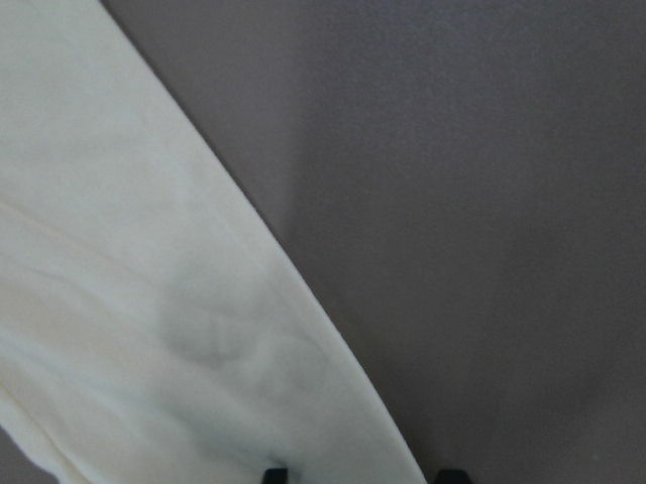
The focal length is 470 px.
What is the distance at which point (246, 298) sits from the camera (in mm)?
145

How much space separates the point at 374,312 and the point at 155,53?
0.102 metres

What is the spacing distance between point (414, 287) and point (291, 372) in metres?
0.047

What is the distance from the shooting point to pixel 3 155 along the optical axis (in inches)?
5.79

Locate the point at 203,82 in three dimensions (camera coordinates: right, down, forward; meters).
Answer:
(-0.036, -0.047, 0.140)

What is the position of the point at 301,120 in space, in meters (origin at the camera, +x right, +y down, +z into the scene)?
(-0.007, -0.036, 0.139)

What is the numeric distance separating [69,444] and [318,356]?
0.298 feet

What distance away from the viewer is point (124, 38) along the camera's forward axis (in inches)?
5.51

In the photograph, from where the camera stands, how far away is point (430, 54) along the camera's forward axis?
13.4 cm

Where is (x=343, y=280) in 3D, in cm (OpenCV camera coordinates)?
(0.6, 1.2, 14.3)

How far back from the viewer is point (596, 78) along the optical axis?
5.16 inches

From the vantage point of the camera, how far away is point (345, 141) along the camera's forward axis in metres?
0.138

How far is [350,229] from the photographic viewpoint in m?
0.141

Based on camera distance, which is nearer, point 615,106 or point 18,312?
point 615,106

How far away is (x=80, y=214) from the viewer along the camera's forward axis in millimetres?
147

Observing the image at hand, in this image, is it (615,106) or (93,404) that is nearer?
(615,106)

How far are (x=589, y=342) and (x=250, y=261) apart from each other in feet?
0.345

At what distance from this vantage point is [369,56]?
0.443ft

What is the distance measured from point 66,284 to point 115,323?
0.79 inches

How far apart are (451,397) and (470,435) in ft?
0.044
